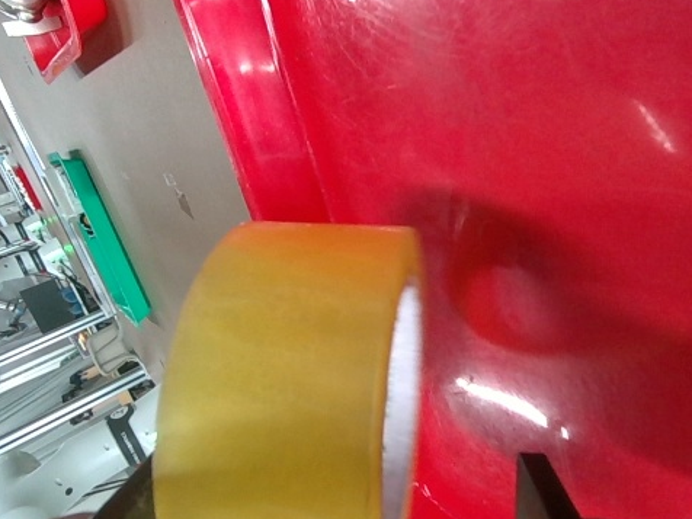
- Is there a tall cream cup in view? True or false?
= false
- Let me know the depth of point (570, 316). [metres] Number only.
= 0.163
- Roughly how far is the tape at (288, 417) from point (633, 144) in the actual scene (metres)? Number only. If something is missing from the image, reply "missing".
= 0.099
